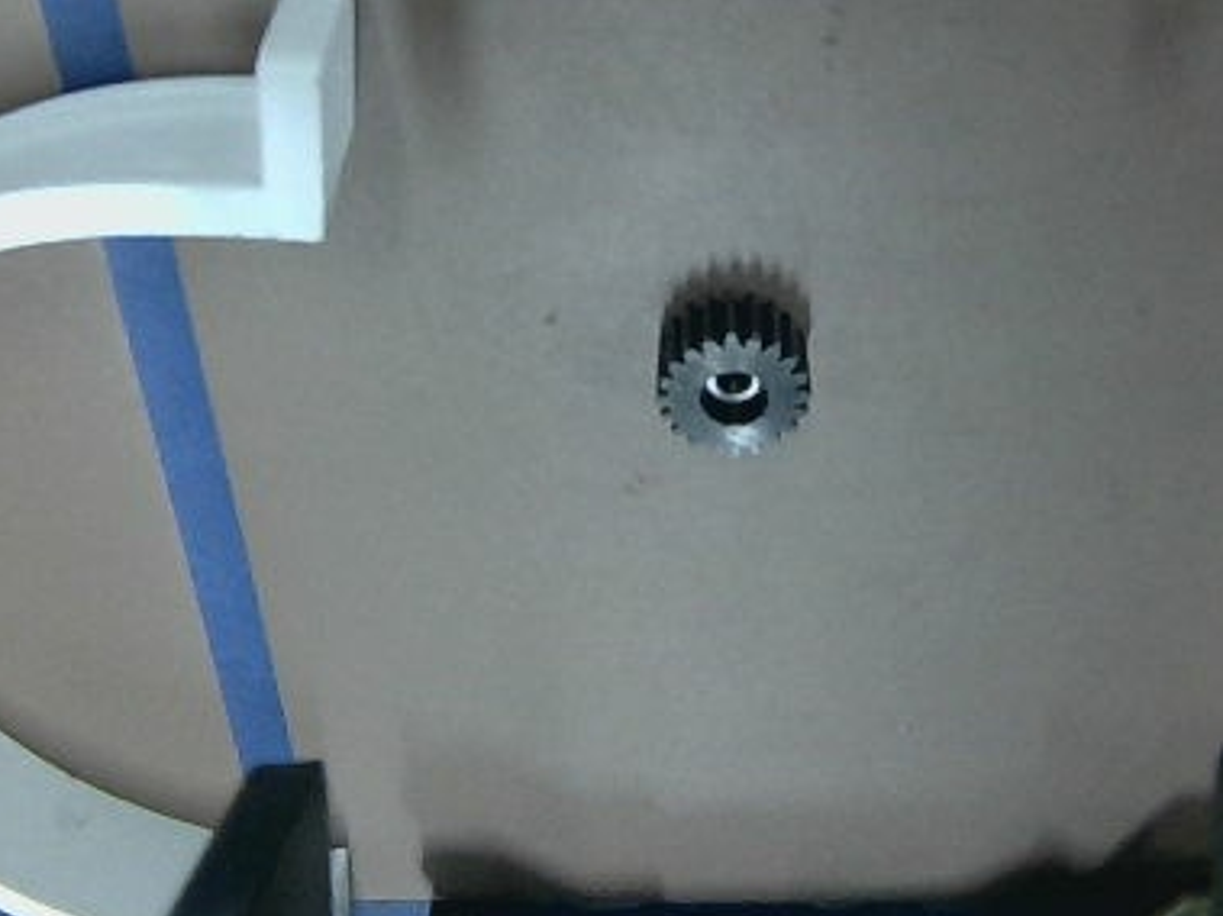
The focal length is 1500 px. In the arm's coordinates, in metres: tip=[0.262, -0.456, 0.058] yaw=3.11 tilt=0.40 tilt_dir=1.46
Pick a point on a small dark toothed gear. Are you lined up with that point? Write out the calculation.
Small dark toothed gear: at (737, 366)
Where the gripper would land: (748, 462)
Error right in the picture ~ -0.001 m
Error up in the picture ~ 0.015 m
Picture right, in the arm's axes = (cos(yaw), sin(yaw)) = (cos(3.11), sin(3.11)) = (-1.000, 0.032)
Picture up, in the arm's axes = (-sin(yaw), cos(yaw)) = (-0.032, -1.000)
Move = error right * picture right + error up * picture up = -0.001 * (-1.000, 0.032) + 0.015 * (-0.032, -1.000) = (0.001, -0.015) m
Goal = tip + move = (0.262, -0.456) + (0.001, -0.015) = (0.263, -0.471) m
Distance to move = sqrt(0.001**2 + (-0.015)**2) = 0.015 m
Lined up (within 0.02 m)? 0.015 < 0.02, so yes
